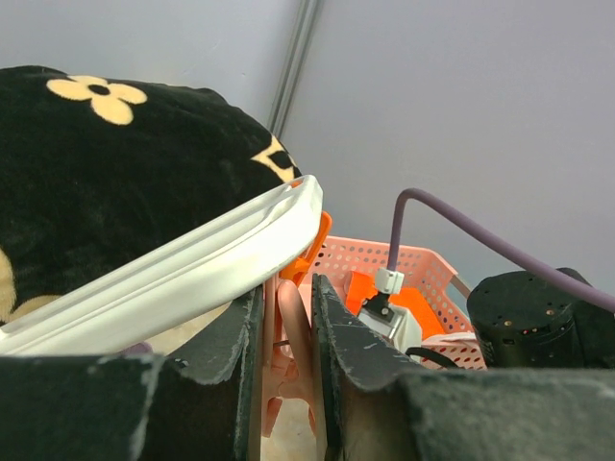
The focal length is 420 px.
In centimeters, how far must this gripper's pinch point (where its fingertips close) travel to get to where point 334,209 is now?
72.3

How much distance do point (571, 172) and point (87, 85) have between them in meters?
0.63

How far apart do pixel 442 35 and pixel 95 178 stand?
0.58m

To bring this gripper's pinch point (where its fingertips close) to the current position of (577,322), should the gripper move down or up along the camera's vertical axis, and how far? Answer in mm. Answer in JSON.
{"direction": "down", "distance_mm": 30}

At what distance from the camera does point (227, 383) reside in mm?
66

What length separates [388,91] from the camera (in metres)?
0.75

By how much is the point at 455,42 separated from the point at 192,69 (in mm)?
434

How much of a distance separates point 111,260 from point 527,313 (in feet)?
1.09

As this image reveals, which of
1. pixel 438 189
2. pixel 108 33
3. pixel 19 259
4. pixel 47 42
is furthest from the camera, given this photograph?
pixel 438 189

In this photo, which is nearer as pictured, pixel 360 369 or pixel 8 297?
pixel 360 369

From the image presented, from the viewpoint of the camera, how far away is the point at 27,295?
0.32m

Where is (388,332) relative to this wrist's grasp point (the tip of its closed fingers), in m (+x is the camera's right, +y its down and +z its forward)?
(0.070, 0.062, 0.182)

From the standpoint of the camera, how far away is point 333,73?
0.81 metres

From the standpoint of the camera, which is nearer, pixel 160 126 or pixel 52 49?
pixel 160 126

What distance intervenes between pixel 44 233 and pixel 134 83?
9.96 inches

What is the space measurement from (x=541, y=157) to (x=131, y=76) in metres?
0.63

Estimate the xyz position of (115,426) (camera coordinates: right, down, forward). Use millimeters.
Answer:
(-15, 16, 32)

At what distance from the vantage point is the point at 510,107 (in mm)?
631

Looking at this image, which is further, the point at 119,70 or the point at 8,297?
the point at 119,70

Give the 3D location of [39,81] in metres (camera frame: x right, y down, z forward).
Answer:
(-0.261, -0.146, 0.389)

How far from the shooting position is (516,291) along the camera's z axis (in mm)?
249

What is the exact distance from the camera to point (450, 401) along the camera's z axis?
0.04 m

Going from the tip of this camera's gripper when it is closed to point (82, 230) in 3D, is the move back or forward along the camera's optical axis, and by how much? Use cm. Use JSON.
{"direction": "forward", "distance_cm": 19.2}

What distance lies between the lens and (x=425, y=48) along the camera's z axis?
2.281ft

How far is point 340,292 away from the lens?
0.62m

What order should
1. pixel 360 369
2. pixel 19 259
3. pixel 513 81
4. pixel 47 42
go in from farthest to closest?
1. pixel 513 81
2. pixel 47 42
3. pixel 19 259
4. pixel 360 369

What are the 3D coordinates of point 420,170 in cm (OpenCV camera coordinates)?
(19.7, -10.5, 73.7)
